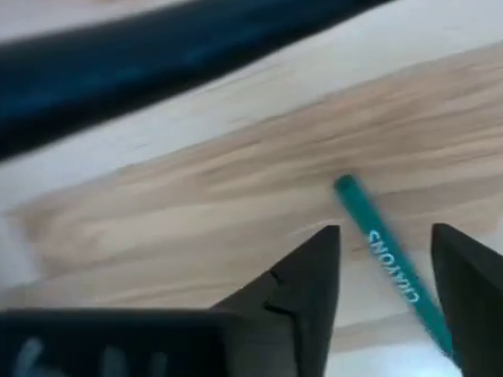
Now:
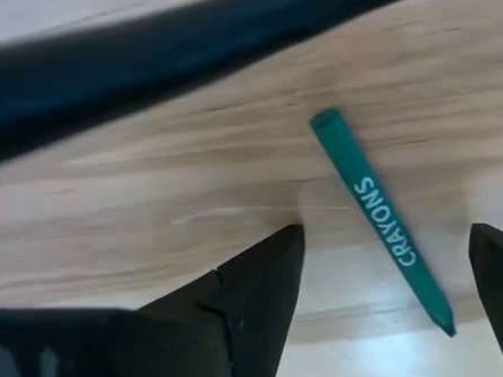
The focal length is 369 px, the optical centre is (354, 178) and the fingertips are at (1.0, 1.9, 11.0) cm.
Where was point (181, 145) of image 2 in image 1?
[289, 172]
